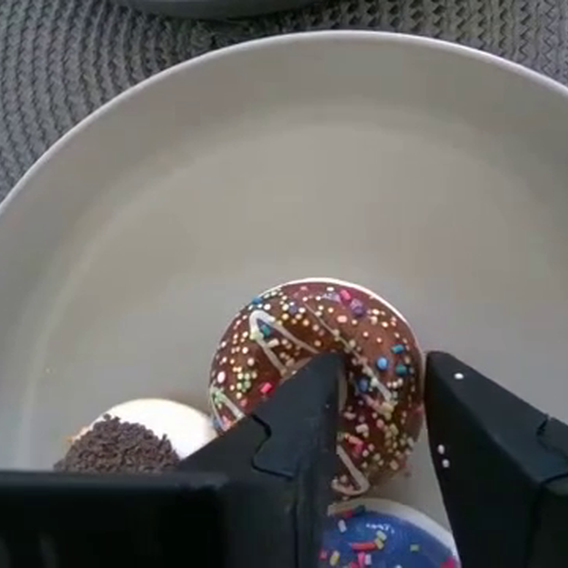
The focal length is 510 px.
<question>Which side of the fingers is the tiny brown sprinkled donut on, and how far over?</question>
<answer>left 1.4 cm</answer>
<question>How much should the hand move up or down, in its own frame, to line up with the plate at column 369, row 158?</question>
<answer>up 4.2 cm</answer>
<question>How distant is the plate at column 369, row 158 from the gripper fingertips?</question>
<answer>approx. 5.7 cm</answer>
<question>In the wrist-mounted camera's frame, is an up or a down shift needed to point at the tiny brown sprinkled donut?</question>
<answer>up</answer>
